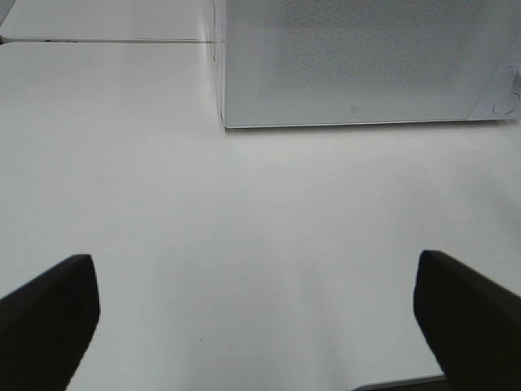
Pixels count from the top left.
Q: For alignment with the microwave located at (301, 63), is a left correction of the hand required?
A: No.
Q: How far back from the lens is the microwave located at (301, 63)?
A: Around 0.467 metres.
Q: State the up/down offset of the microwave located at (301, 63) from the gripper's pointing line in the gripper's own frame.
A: Up by 0.031 metres.
